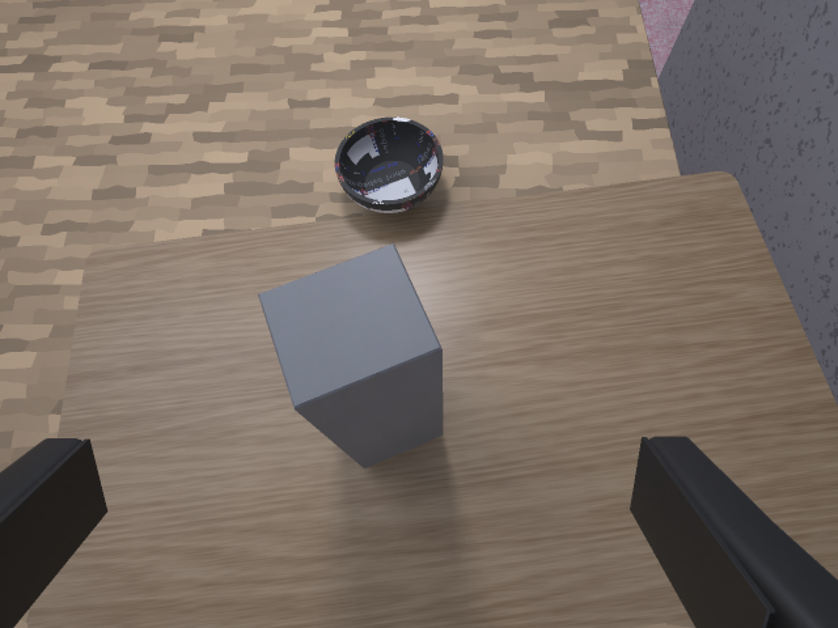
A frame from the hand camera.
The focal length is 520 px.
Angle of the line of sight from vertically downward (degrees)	23 deg
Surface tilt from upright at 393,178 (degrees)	90 deg
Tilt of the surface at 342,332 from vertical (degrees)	90 deg
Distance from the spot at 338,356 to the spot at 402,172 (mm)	285 millimetres
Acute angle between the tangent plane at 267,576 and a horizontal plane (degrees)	0 deg
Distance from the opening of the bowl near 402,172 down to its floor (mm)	30 millimetres
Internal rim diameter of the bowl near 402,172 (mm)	79 millimetres
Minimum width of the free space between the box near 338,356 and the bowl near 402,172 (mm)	122 millimetres
